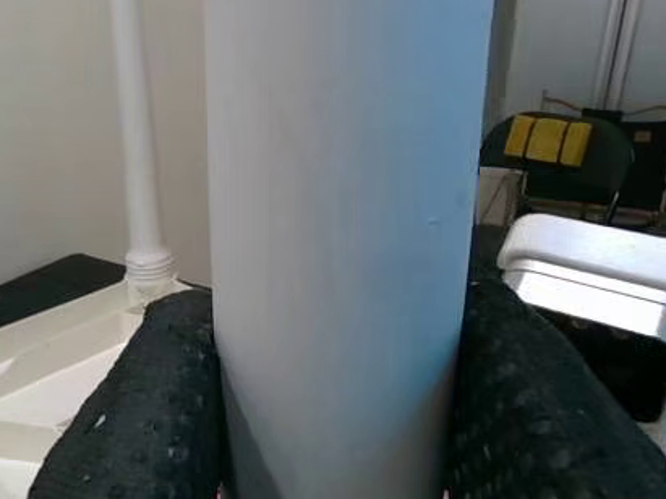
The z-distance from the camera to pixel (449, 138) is 6.9 centimeters.
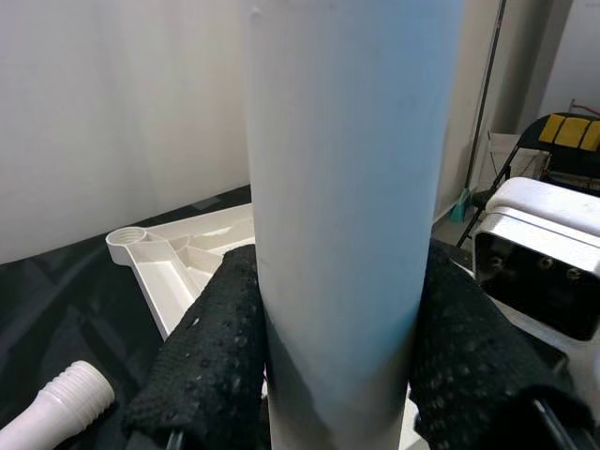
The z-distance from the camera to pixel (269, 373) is 7.8 centimeters.
